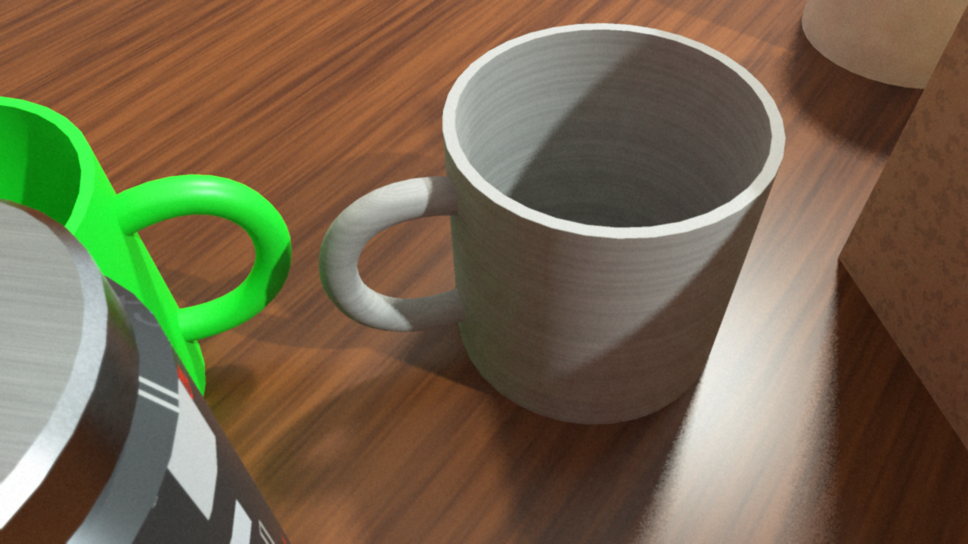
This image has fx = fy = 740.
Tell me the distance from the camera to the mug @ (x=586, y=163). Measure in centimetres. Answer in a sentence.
The mug @ (x=586, y=163) is at a depth of 24.4 cm.
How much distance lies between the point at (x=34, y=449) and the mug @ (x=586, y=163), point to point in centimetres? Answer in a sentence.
As the crow flies, the point at (x=34, y=449) to the mug @ (x=586, y=163) is 19.0 cm.
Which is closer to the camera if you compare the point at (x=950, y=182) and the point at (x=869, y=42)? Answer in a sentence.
Looking at the point at (x=950, y=182) and the point at (x=869, y=42), the camera sits closer to the point at (x=950, y=182).
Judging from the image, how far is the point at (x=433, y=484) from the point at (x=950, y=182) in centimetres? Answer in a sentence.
In the real scene, the point at (x=433, y=484) and the point at (x=950, y=182) are separated by 16.1 cm, point to point.
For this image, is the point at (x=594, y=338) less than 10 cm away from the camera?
No
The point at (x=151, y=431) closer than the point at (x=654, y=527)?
Yes
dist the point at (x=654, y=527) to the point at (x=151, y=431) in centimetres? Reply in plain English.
Straight-line distance, the point at (x=654, y=527) to the point at (x=151, y=431): 13.8 cm.
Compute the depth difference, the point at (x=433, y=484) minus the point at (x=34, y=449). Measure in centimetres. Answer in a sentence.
The camera's distance to the point at (x=433, y=484) is greater than its distance to the point at (x=34, y=449) by 12.3 cm.
